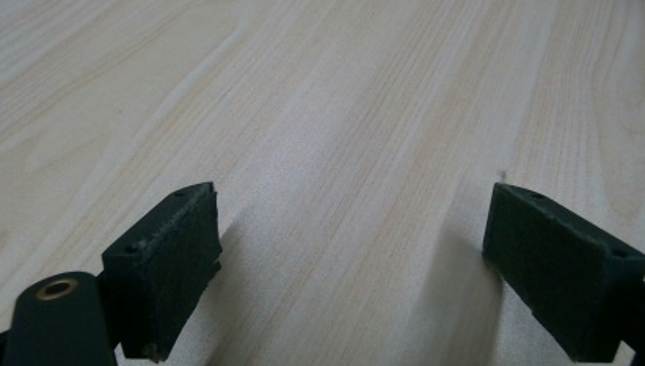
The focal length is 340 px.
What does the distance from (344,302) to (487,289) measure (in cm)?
4.1

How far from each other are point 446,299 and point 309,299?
0.039 meters

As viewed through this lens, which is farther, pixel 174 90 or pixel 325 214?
pixel 174 90

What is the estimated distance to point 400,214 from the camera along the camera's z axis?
0.356 ft

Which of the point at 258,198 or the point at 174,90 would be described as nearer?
the point at 258,198

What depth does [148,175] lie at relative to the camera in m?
0.115

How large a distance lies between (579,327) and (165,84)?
0.147 metres

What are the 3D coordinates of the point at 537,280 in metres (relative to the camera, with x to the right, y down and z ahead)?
(0.046, 0.021, 0.073)

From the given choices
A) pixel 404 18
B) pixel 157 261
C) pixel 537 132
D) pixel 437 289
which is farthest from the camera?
pixel 404 18

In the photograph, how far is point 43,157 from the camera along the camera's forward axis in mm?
118

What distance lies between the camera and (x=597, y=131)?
0.124 meters

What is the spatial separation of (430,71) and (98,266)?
0.136 meters

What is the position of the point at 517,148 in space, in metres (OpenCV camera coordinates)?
(0.069, -0.012, 0.120)

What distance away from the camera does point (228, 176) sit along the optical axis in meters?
0.114

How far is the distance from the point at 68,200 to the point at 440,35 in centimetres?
15.6

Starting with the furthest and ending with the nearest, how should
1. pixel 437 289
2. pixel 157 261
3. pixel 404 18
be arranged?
pixel 404 18
pixel 437 289
pixel 157 261

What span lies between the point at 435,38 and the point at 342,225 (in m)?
0.095

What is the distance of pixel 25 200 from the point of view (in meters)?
0.110

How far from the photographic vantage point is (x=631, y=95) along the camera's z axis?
13.2 cm

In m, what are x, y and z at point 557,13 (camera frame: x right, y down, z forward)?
(0.108, -0.078, 0.155)

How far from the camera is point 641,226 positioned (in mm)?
107

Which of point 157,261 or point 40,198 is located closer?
point 157,261

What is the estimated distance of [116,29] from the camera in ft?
0.490
